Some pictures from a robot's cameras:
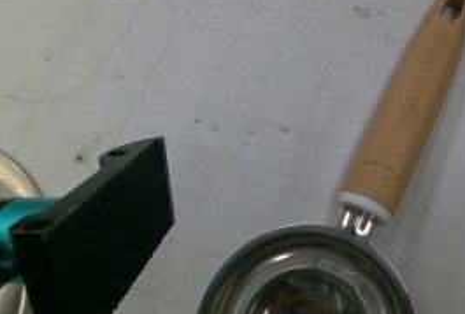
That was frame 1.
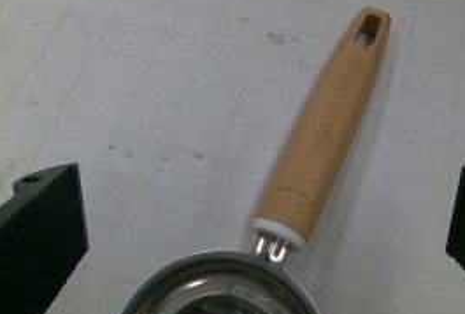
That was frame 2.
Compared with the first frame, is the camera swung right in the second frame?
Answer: Yes
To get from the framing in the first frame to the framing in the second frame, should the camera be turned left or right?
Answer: Right
